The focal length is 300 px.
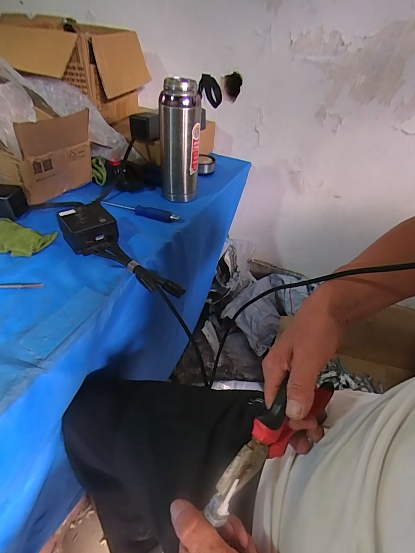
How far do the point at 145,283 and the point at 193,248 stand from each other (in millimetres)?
221

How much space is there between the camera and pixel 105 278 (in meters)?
0.444

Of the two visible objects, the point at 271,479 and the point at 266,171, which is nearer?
the point at 271,479

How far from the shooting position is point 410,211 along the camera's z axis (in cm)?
74.7

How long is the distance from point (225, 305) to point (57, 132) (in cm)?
71.2

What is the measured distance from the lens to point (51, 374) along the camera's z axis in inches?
13.65

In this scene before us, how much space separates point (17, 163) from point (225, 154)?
53.8 centimetres

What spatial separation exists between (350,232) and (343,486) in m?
0.737

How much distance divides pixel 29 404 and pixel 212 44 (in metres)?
0.839

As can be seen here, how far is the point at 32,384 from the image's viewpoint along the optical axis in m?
0.328

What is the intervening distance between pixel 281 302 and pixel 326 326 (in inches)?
29.22

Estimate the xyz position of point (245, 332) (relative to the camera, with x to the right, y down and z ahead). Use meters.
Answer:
(0.125, 0.185, 0.988)

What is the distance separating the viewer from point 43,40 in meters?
0.612

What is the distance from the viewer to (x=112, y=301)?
42.2cm

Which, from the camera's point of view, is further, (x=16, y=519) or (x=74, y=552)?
(x=74, y=552)

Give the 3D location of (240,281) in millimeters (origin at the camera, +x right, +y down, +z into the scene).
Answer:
(113, 17, 1017)

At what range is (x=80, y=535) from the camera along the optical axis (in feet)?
2.306

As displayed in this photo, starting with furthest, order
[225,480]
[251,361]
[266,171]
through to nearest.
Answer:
[251,361]
[266,171]
[225,480]

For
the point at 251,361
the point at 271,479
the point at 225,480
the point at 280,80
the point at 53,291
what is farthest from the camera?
the point at 251,361

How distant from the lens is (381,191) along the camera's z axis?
755mm

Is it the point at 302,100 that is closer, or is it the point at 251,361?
the point at 302,100

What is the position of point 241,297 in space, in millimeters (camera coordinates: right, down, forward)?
(113, 71, 1002)

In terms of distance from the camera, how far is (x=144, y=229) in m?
0.548
